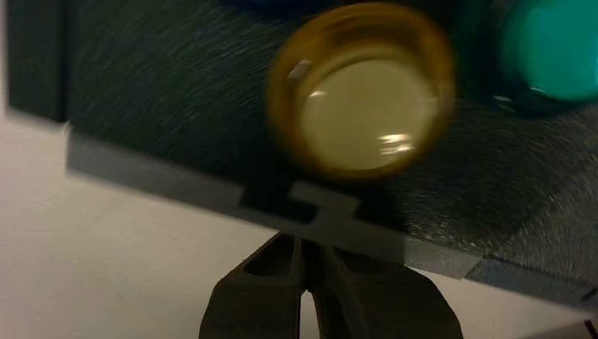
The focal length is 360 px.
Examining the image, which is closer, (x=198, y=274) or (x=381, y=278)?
(x=381, y=278)

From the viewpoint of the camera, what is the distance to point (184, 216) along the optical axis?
198mm

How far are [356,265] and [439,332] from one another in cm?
2.7

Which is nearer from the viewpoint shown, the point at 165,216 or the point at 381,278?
the point at 381,278

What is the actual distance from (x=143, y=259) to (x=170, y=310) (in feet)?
0.168

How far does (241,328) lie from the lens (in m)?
0.069

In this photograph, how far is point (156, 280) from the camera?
8.92 inches

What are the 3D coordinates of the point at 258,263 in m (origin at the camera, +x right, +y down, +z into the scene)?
(-0.011, 0.025, 0.095)

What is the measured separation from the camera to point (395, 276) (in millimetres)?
86

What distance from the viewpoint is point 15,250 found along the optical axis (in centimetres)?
20.8

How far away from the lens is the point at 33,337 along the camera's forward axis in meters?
0.257

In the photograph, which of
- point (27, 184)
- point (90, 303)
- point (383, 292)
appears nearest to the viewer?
point (383, 292)

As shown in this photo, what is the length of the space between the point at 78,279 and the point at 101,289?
1.6 centimetres

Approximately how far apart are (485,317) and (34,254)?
0.300 meters

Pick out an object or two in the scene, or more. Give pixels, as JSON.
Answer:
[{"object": "teal button", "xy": [572, 33]}, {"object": "yellow button", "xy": [357, 91]}]

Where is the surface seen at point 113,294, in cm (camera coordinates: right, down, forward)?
(-12.2, 8.3, 23.3)

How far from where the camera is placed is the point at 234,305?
0.243 ft

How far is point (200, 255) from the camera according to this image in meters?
0.215
